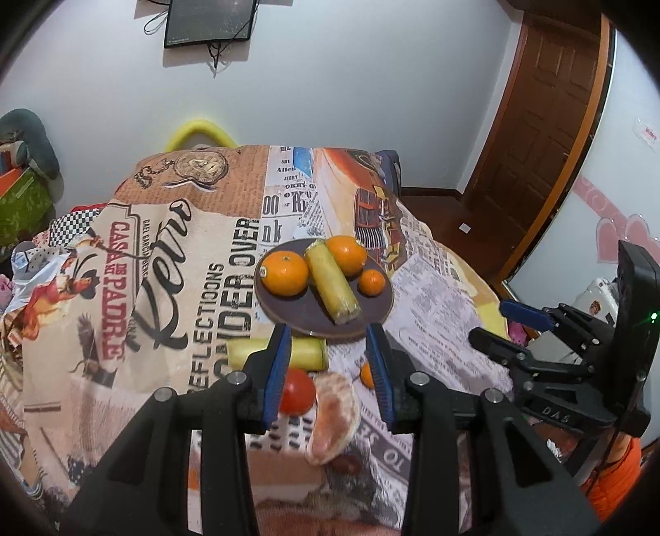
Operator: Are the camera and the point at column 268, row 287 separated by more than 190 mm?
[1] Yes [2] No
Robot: [1] Yes
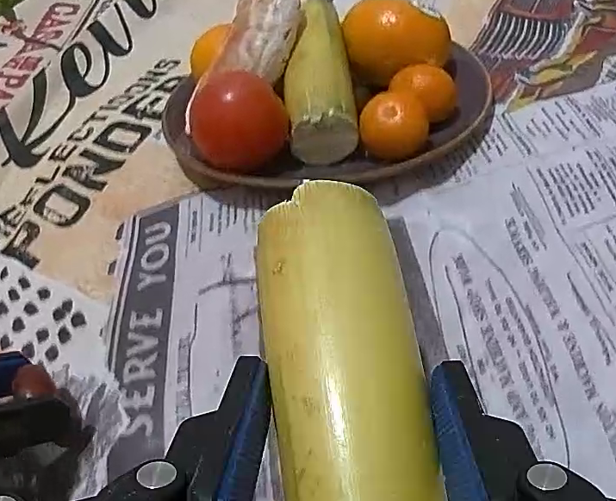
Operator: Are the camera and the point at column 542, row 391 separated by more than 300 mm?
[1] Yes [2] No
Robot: [2] No
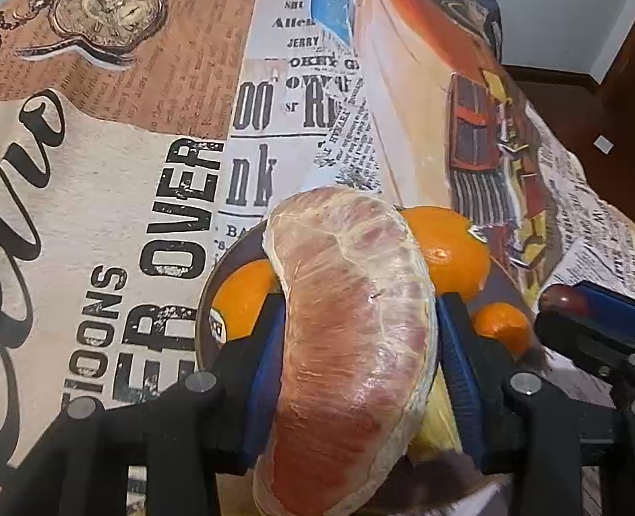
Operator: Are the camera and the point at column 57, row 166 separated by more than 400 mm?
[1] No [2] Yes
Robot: [1] No
